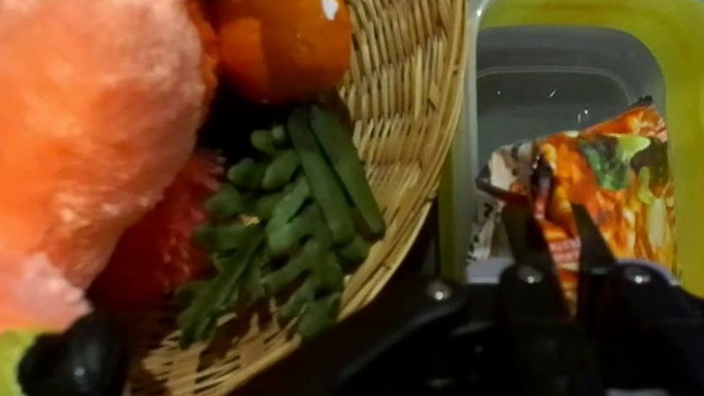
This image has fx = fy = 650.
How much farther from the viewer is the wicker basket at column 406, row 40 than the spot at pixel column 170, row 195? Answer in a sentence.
Compared with the spot at pixel column 170, row 195, the wicker basket at column 406, row 40 is farther from the lens by 2.9 centimeters.

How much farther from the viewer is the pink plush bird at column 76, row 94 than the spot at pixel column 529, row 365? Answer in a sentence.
Compared with the spot at pixel column 529, row 365, the pink plush bird at column 76, row 94 is farther from the lens by 6.1 centimeters.

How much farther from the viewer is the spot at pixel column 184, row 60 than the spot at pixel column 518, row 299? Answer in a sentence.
Compared with the spot at pixel column 518, row 299, the spot at pixel column 184, row 60 is farther from the lens by 5.0 centimeters.

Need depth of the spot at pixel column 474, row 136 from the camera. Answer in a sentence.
The estimated depth of the spot at pixel column 474, row 136 from the camera is 21.1 centimeters.

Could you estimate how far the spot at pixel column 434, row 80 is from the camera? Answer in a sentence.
Judging by eye, the spot at pixel column 434, row 80 is 20.7 centimeters from the camera.

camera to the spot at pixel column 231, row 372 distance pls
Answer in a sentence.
From the viewpoint of this photo, the spot at pixel column 231, row 372 is 20.3 centimeters away.

